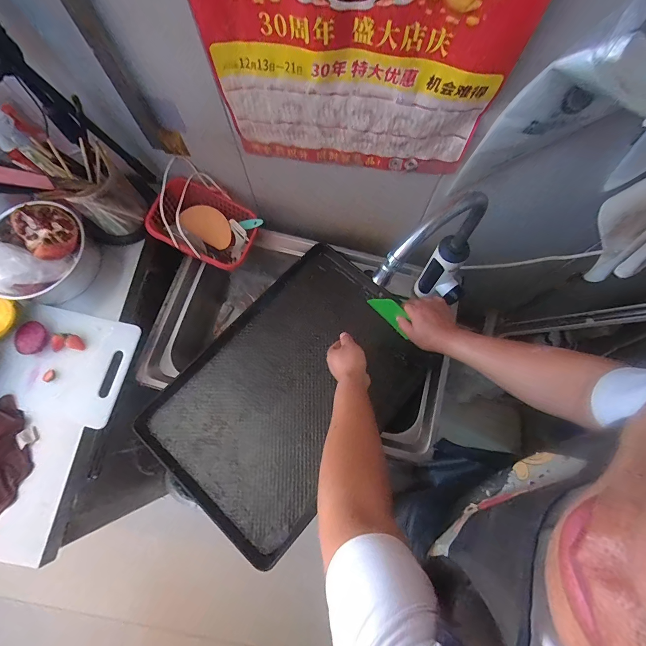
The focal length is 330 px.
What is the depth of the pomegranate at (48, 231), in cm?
66.7
